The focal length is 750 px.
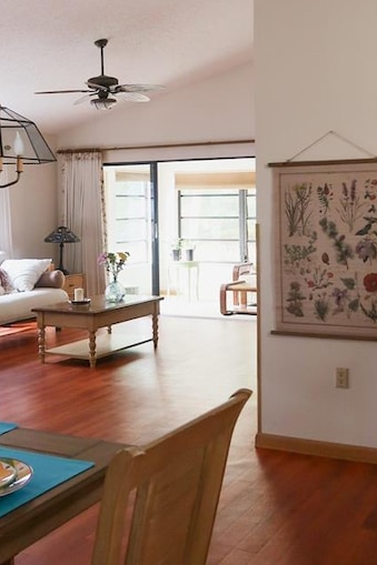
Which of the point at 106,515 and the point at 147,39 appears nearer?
the point at 106,515

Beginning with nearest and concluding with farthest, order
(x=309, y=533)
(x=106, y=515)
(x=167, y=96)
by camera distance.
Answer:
(x=106, y=515) → (x=309, y=533) → (x=167, y=96)

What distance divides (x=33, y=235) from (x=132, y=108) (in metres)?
2.14

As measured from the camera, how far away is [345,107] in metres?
3.94

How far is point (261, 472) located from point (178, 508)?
2.49m

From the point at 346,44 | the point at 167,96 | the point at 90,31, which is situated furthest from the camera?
the point at 167,96

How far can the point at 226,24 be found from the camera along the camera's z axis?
7314mm

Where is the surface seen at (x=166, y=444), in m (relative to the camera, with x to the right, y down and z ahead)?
(-0.04, 0.28, 1.34)

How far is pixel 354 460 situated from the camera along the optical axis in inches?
159

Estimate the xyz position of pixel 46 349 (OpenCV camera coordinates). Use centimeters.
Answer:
(-134, 62, 709)

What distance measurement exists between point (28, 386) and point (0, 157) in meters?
3.46

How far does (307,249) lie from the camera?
409cm

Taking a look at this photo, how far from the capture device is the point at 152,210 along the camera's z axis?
9744mm

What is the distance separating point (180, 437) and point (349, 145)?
9.52ft

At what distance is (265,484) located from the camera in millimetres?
3740

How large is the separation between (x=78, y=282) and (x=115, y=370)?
10.7 feet

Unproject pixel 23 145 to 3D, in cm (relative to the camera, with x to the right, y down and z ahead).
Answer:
(-64, -53, 286)

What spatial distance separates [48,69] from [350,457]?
507cm

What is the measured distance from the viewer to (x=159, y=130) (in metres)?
9.49

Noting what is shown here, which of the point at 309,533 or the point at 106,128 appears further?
the point at 106,128

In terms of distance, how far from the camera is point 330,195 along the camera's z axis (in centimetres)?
400

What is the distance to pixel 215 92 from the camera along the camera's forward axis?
9088mm

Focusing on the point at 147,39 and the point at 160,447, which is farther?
the point at 147,39
